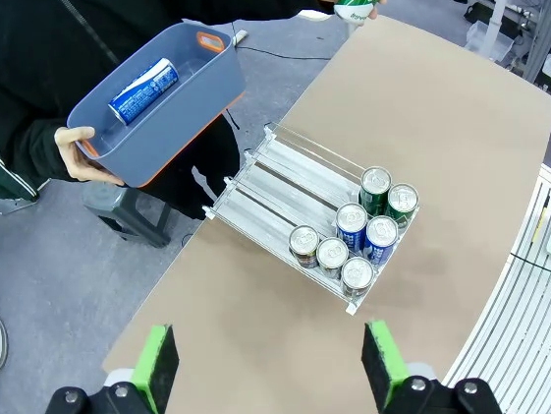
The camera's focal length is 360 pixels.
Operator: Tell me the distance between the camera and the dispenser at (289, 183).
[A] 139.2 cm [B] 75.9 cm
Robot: [B]
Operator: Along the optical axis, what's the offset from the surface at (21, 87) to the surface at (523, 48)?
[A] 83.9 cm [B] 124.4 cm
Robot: [B]
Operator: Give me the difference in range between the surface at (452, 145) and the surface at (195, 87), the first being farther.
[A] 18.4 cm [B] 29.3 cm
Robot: [A]
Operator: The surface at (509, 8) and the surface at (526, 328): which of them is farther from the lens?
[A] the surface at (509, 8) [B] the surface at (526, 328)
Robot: [A]
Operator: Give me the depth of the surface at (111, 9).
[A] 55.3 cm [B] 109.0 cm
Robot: [A]
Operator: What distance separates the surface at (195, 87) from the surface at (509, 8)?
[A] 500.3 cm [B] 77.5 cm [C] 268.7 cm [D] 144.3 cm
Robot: [C]
